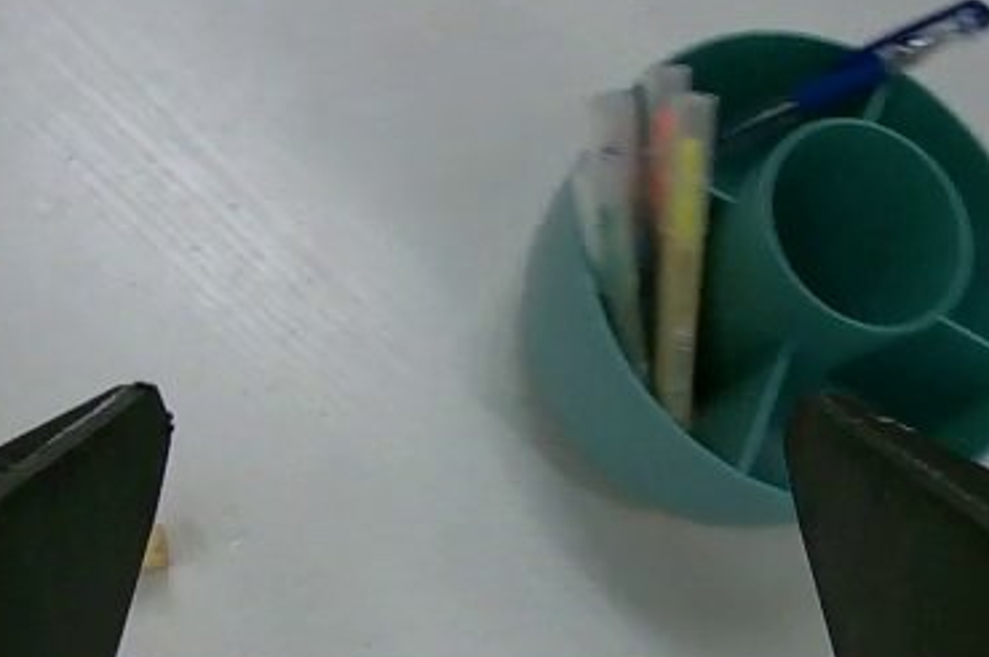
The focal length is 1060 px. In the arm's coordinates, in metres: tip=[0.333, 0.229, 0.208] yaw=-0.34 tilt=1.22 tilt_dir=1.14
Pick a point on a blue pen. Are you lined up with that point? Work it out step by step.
Blue pen: pixel (891, 54)
Where the gripper would land if lowered straight down: (332, 545)
Gap right in the picture: about 0.155 m
Gap up in the picture: about 0.139 m
Picture right, in the arm's axes = (cos(yaw), sin(yaw)) = (cos(-0.34), sin(-0.34)) = (0.943, -0.333)
Picture up, in the arm's axes = (-sin(yaw), cos(yaw)) = (0.333, 0.943)
Move = gap right * picture right + gap up * picture up = 0.155 * (0.943, -0.333) + 0.139 * (0.333, 0.943) = (0.192, 0.079) m
Target = tip + move = (0.333, 0.229) + (0.192, 0.079) = (0.525, 0.308) m
Length of the move = sqrt(0.192^2 + 0.079^2) = 0.208 m
Lined up (within 0.02 m)? 0.208 >= 0.02, so no
